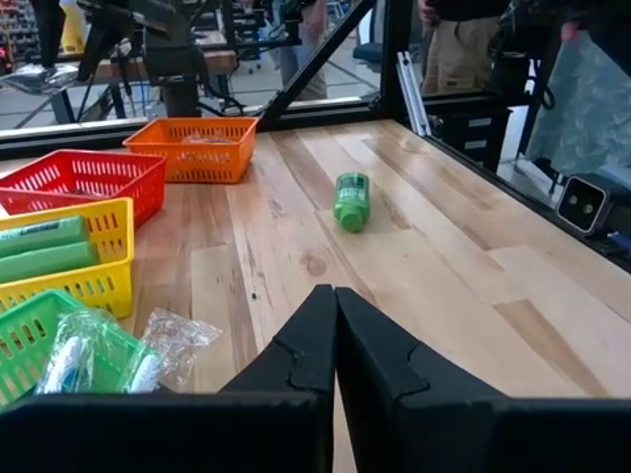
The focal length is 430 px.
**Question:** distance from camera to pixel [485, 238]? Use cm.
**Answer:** That's 47.9 centimetres.

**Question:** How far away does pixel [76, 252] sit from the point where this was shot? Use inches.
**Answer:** Looks like 15.1 inches.

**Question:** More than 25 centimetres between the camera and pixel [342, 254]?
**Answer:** Yes

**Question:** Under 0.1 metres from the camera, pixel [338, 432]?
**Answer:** No

